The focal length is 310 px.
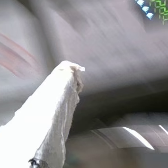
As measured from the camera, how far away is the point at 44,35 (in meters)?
0.333

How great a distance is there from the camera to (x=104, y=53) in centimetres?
34.3

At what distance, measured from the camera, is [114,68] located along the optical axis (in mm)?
352

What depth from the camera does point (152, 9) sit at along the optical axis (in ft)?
1.075

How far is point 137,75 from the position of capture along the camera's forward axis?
0.358 m

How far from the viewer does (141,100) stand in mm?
372

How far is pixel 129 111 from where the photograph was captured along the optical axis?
37.7cm

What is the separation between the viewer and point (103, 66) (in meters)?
0.349

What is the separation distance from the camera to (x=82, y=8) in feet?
1.061
